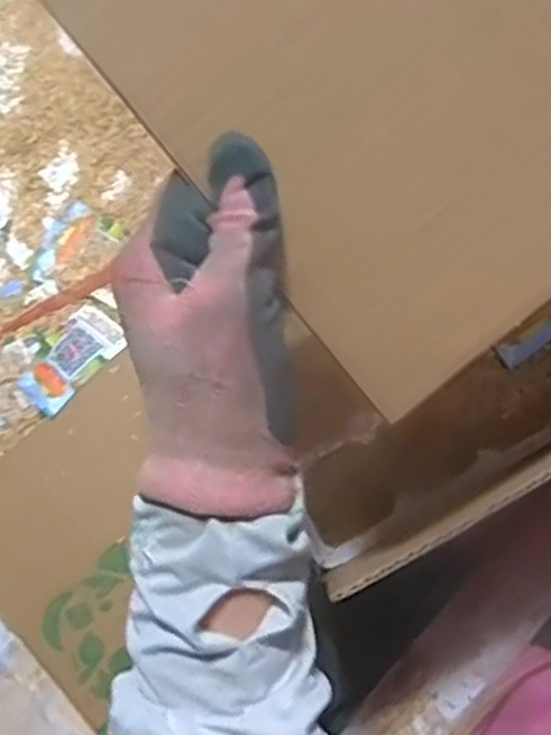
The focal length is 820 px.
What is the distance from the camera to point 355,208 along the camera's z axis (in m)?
0.306

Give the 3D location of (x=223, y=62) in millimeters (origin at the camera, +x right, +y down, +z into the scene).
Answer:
(-18, -109, 276)

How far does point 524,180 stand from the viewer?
0.310m

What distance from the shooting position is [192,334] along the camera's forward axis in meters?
0.267

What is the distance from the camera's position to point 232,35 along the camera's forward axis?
27.5cm

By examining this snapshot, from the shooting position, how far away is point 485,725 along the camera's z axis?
0.500 metres

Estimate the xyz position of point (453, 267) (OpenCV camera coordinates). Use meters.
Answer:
(0.071, -0.041, 0.318)

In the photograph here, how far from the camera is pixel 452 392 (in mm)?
503

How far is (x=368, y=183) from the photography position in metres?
0.305

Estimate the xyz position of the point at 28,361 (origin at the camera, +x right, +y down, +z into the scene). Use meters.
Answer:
(-0.186, -0.009, 0.631)

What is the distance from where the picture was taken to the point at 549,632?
553 mm

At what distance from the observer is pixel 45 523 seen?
2.023 ft

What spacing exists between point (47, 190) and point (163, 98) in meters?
0.424
